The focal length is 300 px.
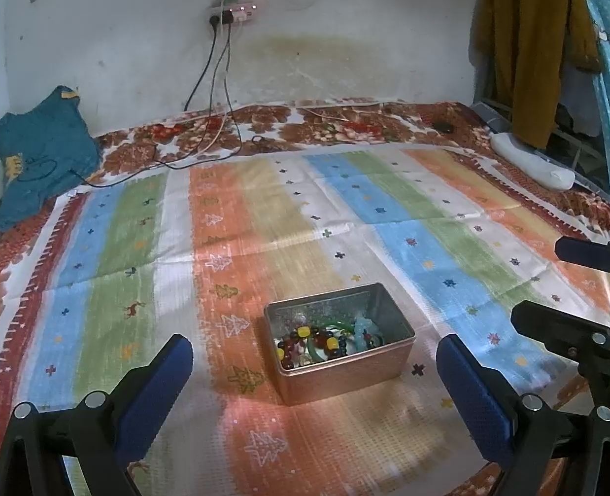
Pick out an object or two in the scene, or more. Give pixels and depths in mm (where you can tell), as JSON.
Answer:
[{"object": "teal garment", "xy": [43, 151]}, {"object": "striped cloth", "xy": [259, 235], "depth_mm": 523}, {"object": "floral bedsheet", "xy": [309, 126], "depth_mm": 982}, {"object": "open metal tin", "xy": [360, 380], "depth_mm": 289}]

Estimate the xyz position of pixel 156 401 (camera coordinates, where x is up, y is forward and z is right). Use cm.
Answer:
(-4.8, 7.9, -4.8)

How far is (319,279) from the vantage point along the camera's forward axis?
0.444 m

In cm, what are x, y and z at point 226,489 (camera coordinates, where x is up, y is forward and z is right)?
(-20.7, 19.3, -7.0)

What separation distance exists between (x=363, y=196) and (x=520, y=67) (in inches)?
38.75

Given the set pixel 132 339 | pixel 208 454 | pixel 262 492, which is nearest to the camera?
pixel 262 492

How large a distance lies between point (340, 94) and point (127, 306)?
1.097 meters

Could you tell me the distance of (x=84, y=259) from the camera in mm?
450

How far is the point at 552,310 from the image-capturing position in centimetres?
10.0

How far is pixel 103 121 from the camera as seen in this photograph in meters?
0.900

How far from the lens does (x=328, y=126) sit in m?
0.997

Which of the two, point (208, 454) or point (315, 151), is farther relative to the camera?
point (315, 151)

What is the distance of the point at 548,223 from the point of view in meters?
0.605

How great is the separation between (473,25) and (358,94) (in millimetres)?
717

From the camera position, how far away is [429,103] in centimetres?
121.3

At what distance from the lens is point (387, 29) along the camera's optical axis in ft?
3.189

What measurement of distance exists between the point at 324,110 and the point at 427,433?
107.3 centimetres

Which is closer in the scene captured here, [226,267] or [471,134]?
[226,267]
